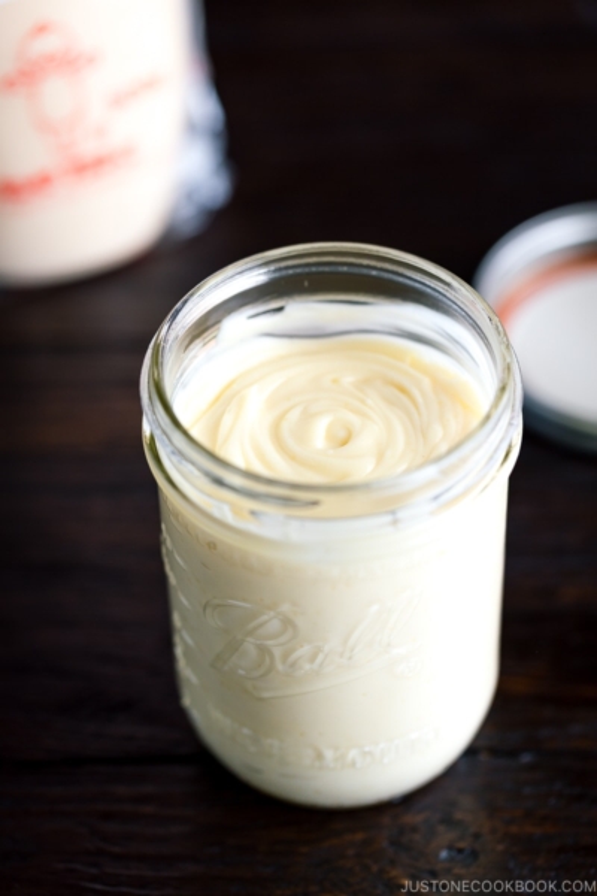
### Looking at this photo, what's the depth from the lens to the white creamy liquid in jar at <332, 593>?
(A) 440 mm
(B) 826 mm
A

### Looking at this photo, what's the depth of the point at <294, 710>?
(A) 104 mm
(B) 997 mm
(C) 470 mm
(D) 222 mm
C

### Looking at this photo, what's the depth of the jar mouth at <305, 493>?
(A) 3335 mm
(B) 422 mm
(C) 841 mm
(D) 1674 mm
B

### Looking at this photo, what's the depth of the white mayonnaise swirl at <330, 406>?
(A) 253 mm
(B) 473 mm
B

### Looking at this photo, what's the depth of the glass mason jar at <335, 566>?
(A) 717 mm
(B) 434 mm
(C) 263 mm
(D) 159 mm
B

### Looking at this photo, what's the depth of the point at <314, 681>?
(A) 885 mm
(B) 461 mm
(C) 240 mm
B

